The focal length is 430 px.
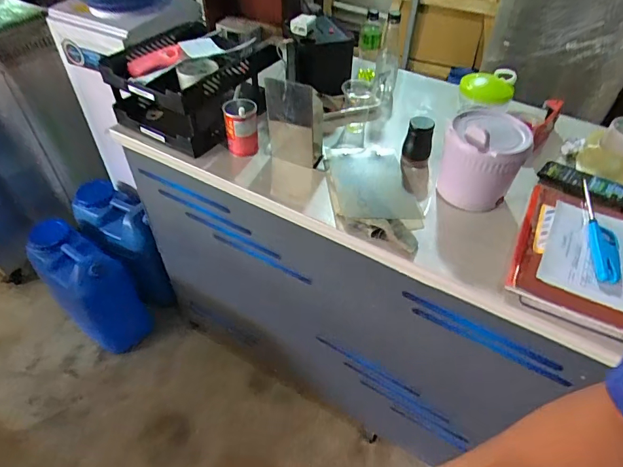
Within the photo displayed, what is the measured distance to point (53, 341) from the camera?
151.7 cm

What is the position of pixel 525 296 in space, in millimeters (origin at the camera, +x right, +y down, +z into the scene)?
(329, 97, 665)

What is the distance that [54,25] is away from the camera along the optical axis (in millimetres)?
1122

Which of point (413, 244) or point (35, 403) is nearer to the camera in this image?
point (413, 244)

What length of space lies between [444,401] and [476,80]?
0.775 metres

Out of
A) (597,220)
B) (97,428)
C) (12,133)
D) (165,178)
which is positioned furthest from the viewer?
(12,133)

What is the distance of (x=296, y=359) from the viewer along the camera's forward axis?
4.065 feet

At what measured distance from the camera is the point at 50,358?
149.0 cm

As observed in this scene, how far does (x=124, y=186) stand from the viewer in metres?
1.441

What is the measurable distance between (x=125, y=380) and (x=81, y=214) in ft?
1.851

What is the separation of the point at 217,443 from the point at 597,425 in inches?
45.00

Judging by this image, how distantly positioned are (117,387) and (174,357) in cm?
19.4

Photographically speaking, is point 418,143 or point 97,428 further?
point 97,428

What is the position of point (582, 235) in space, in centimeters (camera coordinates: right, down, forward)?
(46.9, 0.3, 74.9)

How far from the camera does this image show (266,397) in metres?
1.356

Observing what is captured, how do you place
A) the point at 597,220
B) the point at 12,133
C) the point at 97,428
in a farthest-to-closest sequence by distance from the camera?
1. the point at 12,133
2. the point at 97,428
3. the point at 597,220

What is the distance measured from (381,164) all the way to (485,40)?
5.250 feet

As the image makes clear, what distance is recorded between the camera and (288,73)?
3.632ft

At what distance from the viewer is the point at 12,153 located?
151.3 centimetres

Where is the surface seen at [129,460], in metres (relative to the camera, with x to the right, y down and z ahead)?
(-0.544, 0.679, 1.301)

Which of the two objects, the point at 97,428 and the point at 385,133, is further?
the point at 97,428

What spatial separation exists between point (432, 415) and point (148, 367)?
93.6 cm

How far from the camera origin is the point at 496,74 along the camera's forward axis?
101.8 cm
